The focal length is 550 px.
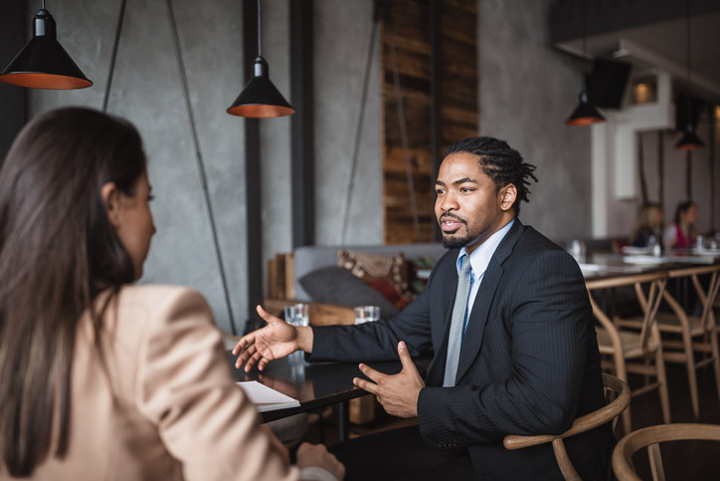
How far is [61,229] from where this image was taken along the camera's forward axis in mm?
740

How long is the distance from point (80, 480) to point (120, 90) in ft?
10.3

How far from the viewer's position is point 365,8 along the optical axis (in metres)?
4.87

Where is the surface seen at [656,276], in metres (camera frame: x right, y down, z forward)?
(1.60, 0.19, 2.95)

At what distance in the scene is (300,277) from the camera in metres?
4.02

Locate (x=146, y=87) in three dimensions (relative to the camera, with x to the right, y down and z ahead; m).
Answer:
(-1.37, -0.98, 3.50)

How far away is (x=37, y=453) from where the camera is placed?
0.73 m

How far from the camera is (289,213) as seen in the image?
434 centimetres

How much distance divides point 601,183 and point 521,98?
2311 millimetres

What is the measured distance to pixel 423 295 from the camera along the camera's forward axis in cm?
188

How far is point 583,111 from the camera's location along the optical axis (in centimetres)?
522

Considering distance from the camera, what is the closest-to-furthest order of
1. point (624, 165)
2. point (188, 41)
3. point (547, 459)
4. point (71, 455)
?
point (71, 455)
point (547, 459)
point (188, 41)
point (624, 165)

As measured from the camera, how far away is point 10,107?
282 centimetres

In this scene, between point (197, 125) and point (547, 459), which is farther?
point (197, 125)

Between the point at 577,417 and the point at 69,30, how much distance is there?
3.30 metres

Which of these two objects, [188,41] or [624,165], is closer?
[188,41]

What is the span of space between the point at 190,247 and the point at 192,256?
0.06 metres

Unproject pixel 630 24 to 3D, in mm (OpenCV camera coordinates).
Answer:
(3275, -2618, 6629)

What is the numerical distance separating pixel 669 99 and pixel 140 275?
8986 millimetres

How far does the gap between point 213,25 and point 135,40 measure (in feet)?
1.96

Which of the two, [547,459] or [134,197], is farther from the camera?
[547,459]

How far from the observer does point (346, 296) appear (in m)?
3.64

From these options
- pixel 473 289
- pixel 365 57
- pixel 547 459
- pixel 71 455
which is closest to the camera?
pixel 71 455
